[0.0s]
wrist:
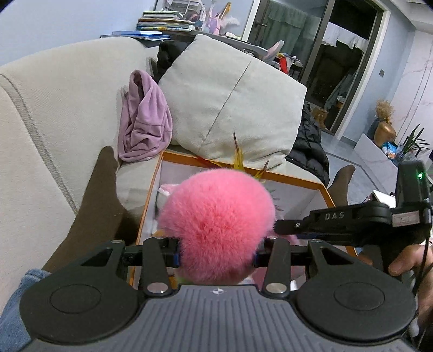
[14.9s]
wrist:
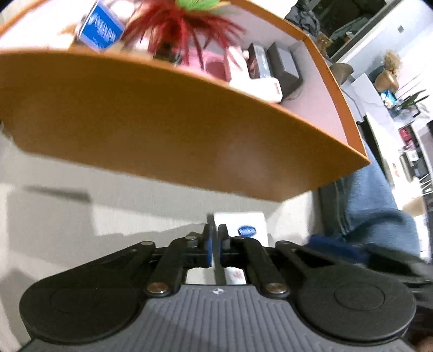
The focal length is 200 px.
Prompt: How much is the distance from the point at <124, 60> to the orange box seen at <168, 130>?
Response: 51 mm.

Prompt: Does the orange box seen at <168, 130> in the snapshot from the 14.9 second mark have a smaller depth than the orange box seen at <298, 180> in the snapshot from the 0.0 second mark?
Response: Yes.

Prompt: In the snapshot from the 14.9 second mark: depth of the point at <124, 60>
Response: 65 mm.

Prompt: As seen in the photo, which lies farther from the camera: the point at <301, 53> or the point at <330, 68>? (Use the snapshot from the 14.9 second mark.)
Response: The point at <330, 68>.

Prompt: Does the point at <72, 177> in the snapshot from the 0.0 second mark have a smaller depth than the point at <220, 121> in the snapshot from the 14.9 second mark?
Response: No.

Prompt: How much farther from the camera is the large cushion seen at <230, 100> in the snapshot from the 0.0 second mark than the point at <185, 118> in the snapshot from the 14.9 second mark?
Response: 400 mm.

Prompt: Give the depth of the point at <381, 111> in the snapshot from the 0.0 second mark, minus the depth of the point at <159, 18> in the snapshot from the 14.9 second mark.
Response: 1751 mm.

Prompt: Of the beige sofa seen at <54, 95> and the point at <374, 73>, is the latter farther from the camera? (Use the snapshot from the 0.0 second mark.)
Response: Yes.

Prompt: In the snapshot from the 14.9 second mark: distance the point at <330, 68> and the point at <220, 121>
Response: 516 mm.

